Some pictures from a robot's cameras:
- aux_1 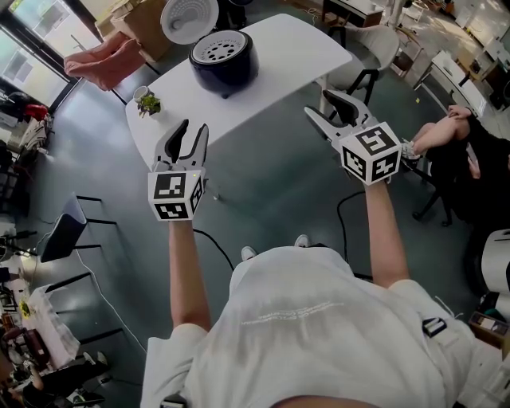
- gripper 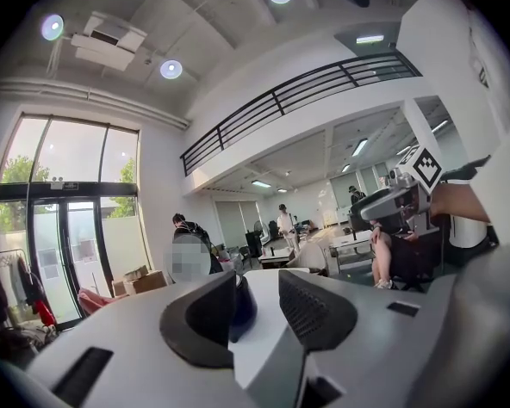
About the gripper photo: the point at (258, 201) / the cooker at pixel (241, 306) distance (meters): 5.71
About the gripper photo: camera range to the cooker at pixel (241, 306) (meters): 0.44
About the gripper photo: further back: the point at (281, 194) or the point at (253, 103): point at (281, 194)
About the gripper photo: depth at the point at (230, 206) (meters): 5.11
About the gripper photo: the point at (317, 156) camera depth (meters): 3.44
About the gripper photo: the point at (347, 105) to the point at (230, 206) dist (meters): 4.65
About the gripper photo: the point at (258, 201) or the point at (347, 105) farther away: point at (258, 201)
